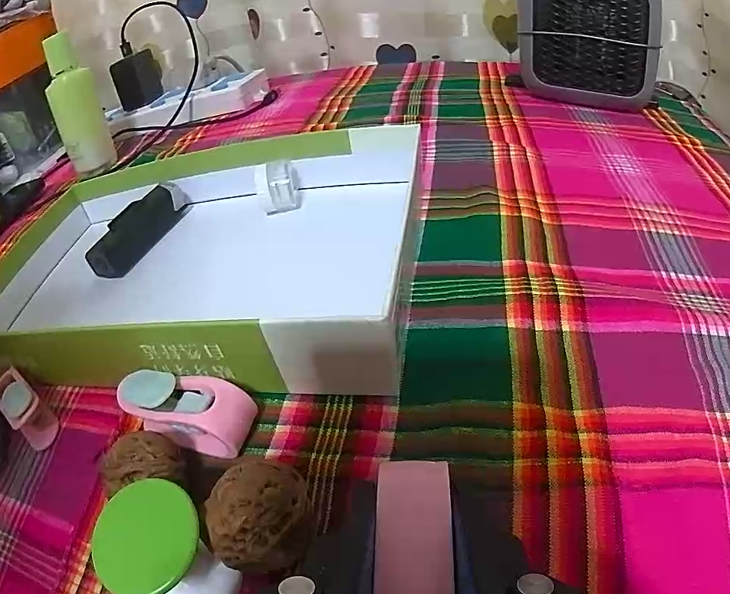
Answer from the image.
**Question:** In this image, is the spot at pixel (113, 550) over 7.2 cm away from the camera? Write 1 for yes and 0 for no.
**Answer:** 1

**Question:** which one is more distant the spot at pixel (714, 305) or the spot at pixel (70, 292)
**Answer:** the spot at pixel (70, 292)

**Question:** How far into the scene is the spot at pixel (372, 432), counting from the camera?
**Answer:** 14.2 cm

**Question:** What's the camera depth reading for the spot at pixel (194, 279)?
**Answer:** 22.3 cm

